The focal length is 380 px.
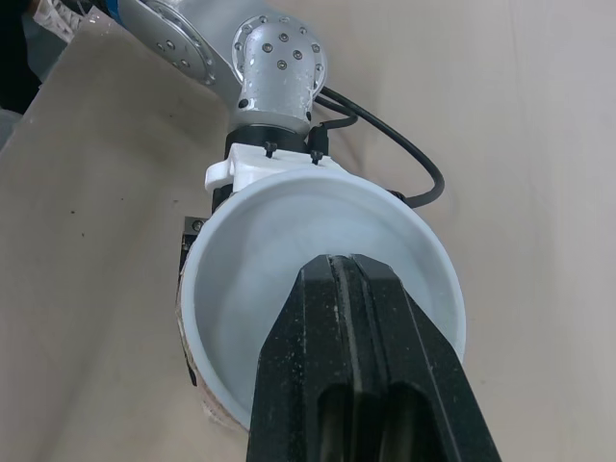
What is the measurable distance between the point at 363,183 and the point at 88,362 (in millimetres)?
180

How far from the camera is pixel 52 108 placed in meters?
0.248

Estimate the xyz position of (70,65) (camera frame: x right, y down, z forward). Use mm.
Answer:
(-168, -117, 264)

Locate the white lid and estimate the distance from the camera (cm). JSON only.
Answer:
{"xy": [254, 280], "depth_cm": 9.5}

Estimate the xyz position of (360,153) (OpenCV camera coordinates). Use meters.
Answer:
(0.038, -0.058, 0.281)

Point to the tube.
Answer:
(205, 399)

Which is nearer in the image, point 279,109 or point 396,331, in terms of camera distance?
point 396,331

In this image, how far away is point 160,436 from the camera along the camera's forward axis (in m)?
0.192

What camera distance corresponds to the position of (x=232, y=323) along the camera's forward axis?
0.088 metres

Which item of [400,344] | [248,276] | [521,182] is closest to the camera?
[400,344]

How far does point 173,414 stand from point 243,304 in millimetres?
142

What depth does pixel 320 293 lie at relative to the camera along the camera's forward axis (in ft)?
0.233

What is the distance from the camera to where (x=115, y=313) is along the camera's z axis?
0.208m

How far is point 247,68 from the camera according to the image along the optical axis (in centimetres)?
21.0

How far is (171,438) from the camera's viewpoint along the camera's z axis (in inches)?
7.58

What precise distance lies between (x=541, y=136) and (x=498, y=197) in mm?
97

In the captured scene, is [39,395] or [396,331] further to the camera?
[39,395]

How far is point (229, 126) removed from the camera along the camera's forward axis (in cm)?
21.9

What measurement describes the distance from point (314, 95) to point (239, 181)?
9.5 centimetres
